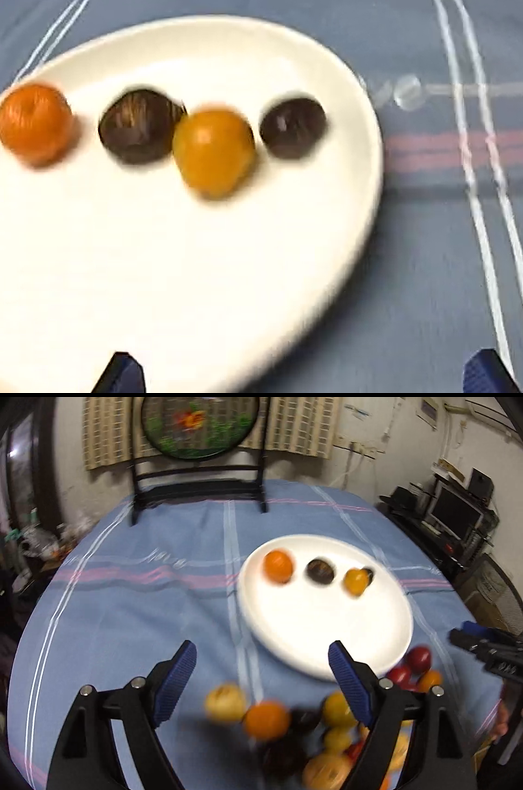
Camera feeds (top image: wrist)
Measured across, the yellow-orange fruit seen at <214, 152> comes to 1.5 inches.
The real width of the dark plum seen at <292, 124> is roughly 1.3 inches.
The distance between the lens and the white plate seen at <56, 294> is 9.8 inches.
